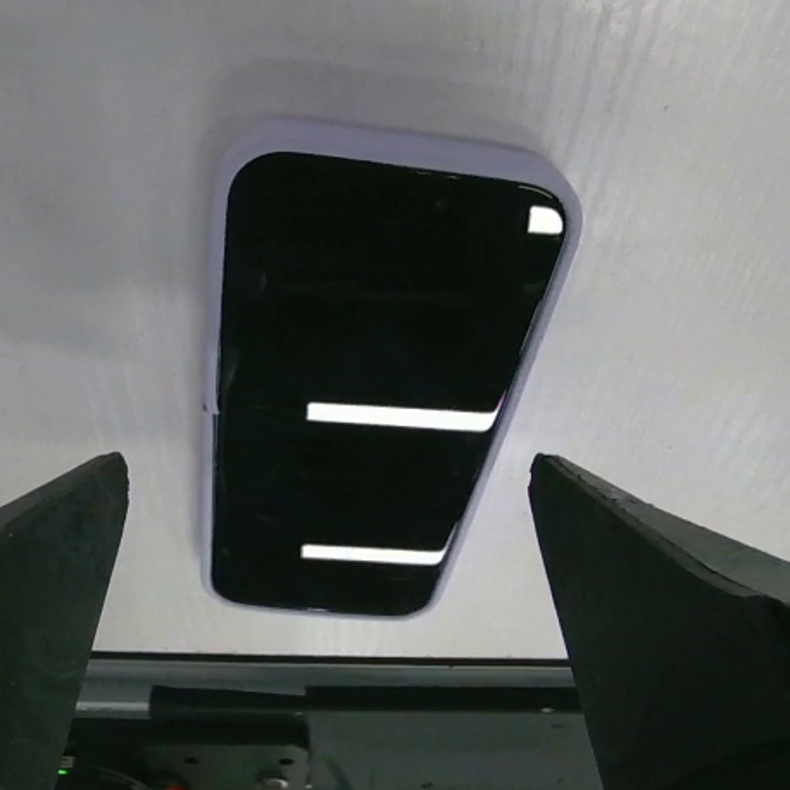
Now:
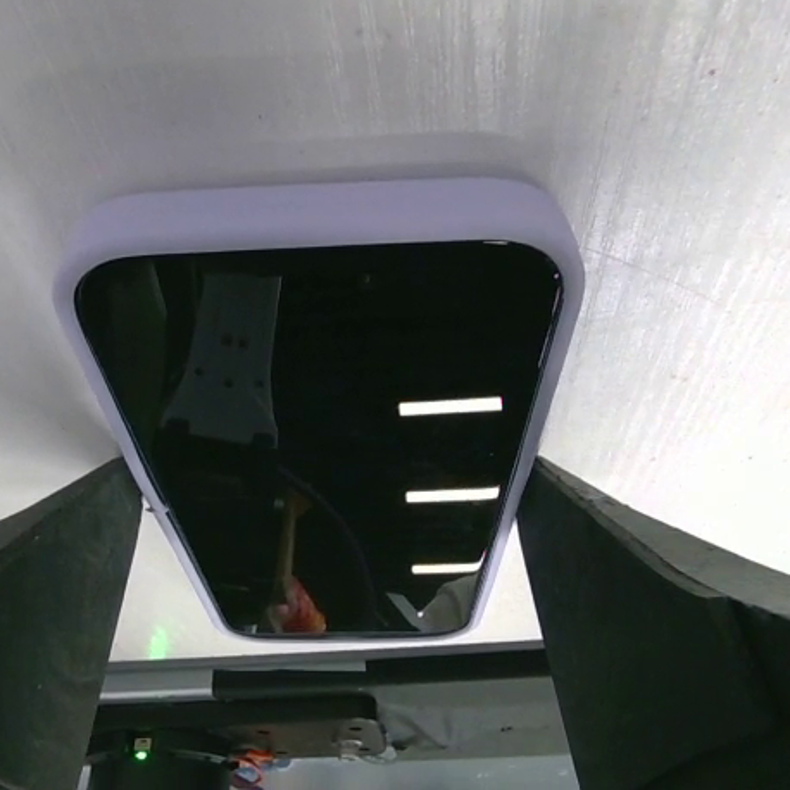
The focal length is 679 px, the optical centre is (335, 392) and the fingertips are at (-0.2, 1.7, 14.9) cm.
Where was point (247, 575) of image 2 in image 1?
[256, 511]
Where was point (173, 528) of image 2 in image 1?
[212, 443]
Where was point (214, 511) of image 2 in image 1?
[253, 427]
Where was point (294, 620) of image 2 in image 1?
[278, 584]
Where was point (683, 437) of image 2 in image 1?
[624, 416]
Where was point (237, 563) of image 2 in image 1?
[253, 494]
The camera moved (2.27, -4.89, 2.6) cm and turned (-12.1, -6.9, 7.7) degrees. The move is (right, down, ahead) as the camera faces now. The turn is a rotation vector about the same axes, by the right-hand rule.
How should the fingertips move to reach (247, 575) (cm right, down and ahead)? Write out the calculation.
In image 1: (256, 511)
Lens distortion: small
With the camera's turn undone = (256, 511) rotated by (12.1, 6.9, -7.7) degrees = (345, 370)
Shift in y = 370 − 575 = -205 px
Pixels from centre = 370 − 392 = -22 px
Depth = (focal length × move down − pixels from centre × move ahead) / shift = (679 × (-4.89) − (-22) × 2.6) / (-205) = (-3320.31 − (-57.2)) / (-205) = -3263.11 / (-205) = 15.9 cm
Right of the camera = (x − centre x) × depth / focal length = (247 − 335) × 15.9 / 679 = -2.1 cm
Down from the camera = (y − centre y) × depth / focal length = (575 − 392) × 15.9 / 679 = 4.3 cm
From the fingertips = (right, down, depth) − fingertips = (-2.1, 4.3, 15.9) − (-0.2, 1.7, 14.9) = (-1.9, 2.6, 1.0) cm
If I closed now, would that point be between the fingertips? no
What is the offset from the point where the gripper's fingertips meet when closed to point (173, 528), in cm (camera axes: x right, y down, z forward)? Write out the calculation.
In image 1: (212, 443)
Lens distortion: small
With the camera's turn undone = (212, 443) rotated by (12.1, 6.9, -7.7) degrees = (293, 310)
Shift in y = 310 − 528 = -218 px
Pixels from centre = 310 − 392 = -82 px
Depth = (focal length × move down − pixels from centre × move ahead) / shift = (679 × (-4.89) − (-82) × 2.6) / (-218) = (-3320.31 − (-213.2)) / (-218) = -3107.11 / (-218) = 14.3 cm
Right of the camera = (x − centre x) × depth / focal length = (173 − 335) × 14.3 / 679 = -3.4 cm
Down from the camera = (y − centre y) × depth / focal length = (528 − 392) × 14.3 / 679 = 2.9 cm
From the fingertips = (right, down, depth) − fingertips = (-3.4, 2.9, 14.3) − (-0.2, 1.7, 14.9) = (-3.2, 1.2, -0.6) cm
If I closed now, would that point be between the fingertips? maybe
